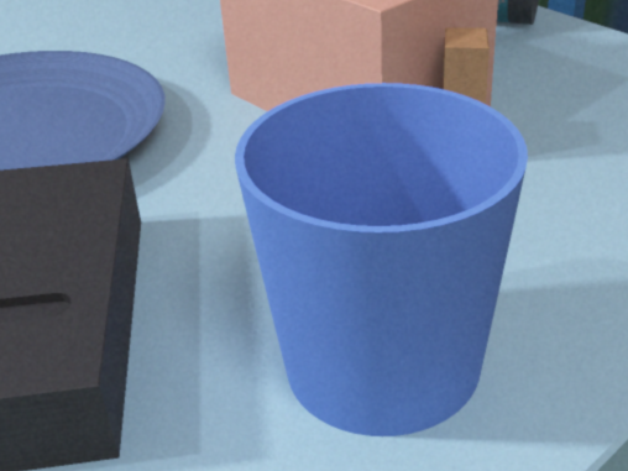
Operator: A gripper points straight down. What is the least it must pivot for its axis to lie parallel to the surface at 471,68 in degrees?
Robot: 0 deg
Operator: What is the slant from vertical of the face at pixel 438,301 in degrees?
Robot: 6 deg
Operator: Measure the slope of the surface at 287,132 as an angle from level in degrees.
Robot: 84 deg
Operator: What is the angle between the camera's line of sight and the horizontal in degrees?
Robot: 36 deg
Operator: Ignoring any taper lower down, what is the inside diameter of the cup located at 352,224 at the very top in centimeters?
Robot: 8.2 cm
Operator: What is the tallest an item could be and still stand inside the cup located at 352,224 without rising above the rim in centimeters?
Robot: 8.7 cm
